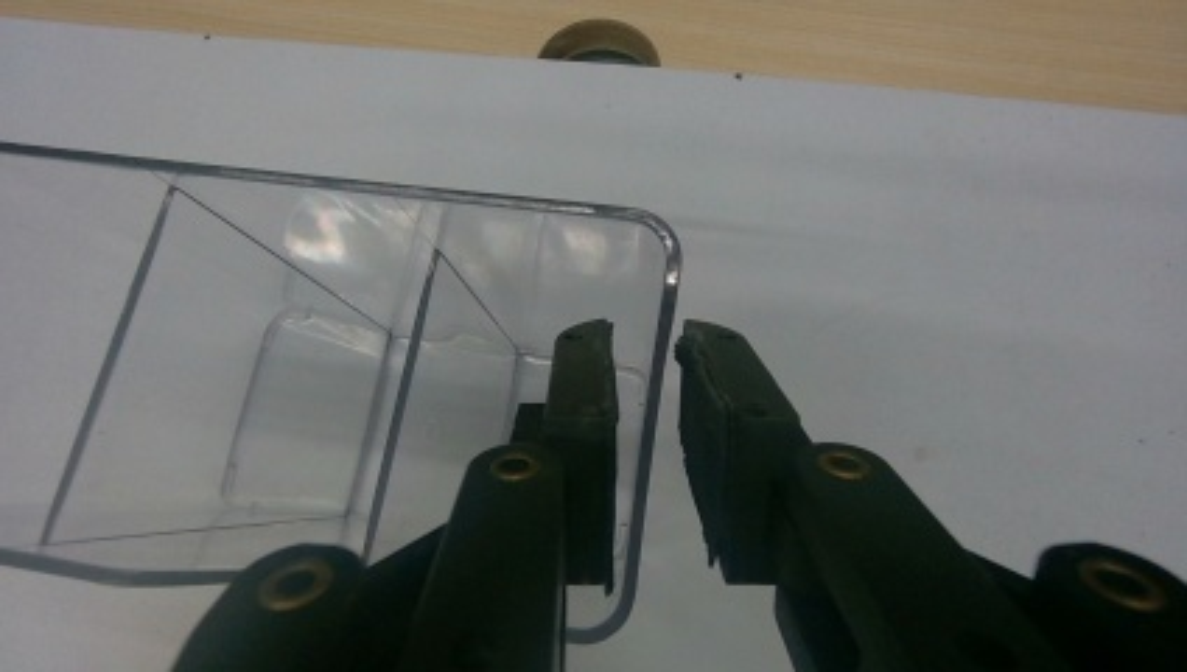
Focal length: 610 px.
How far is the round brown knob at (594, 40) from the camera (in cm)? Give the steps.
True size ≈ 4.0 cm
Edges: (551, 38), (654, 45)
Apparent size = √((654 - 551)² + (45 - 38)²) = 103 px
Depth = focal length × true size / apparent size = 610 × 4.0 / 103 = 23.7 cm
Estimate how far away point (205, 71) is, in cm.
22.4
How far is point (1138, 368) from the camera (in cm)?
17.3
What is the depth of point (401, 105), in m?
0.214
